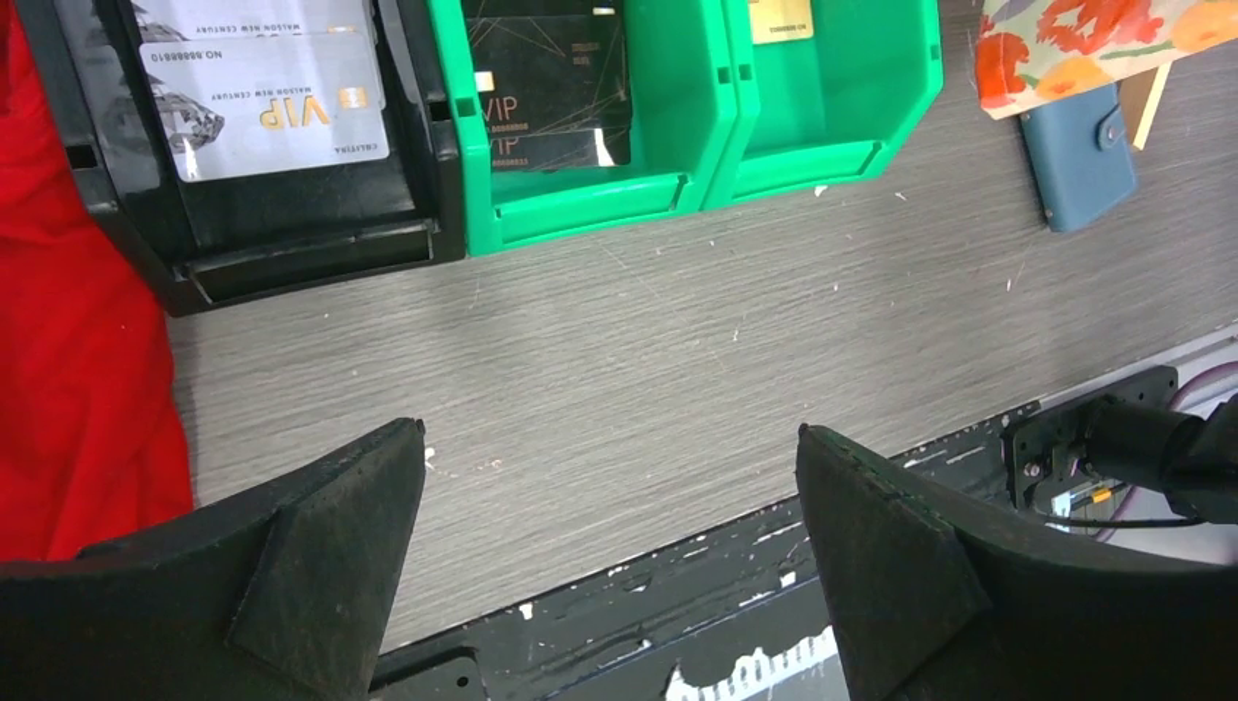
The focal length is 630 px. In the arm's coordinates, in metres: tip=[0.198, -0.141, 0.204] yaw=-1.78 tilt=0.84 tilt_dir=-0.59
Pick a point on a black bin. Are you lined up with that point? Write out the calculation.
Black bin: pixel (346, 219)
Where the gripper would land, going straight down: (474, 353)
Error right in the image: about -0.057 m
Error up in the image: about 0.063 m
Image right, in the arm's axes = (cos(yaw), sin(yaw)) = (cos(-1.78), sin(-1.78)) = (-0.208, -0.978)
Image up, in the arm's axes = (-sin(yaw), cos(yaw)) = (0.978, -0.208)
Move = error right * image right + error up * image up = -0.057 * (-0.208, -0.978) + 0.063 * (0.978, -0.208) = (0.073, 0.043) m
Target = tip + move = (0.198, -0.141) + (0.073, 0.043) = (0.271, -0.098) m
Distance to move = sqrt(0.073^2 + 0.043^2) = 0.085 m
Lined up (within 0.02 m)? 0.085 >= 0.02, so no
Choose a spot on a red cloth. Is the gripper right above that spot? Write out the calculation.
Red cloth: pixel (92, 437)
Where the gripper would land, going straight down: (474, 353)
Error right in the image: about -0.148 m
Error up in the image: about -0.021 m
Image right, in the arm's axes = (cos(yaw), sin(yaw)) = (cos(-1.78), sin(-1.78)) = (-0.208, -0.978)
Image up, in the arm's axes = (-sin(yaw), cos(yaw)) = (0.978, -0.208)
Move = error right * image right + error up * image up = -0.148 * (-0.208, -0.978) + (-0.021) * (0.978, -0.208) = (0.010, 0.149) m
Target = tip + move = (0.198, -0.141) + (0.010, 0.149) = (0.208, 0.008) m
Distance to move = sqrt(0.010^2 + 0.149^2) = 0.149 m
Lined up (within 0.02 m)? 0.149 >= 0.02, so no
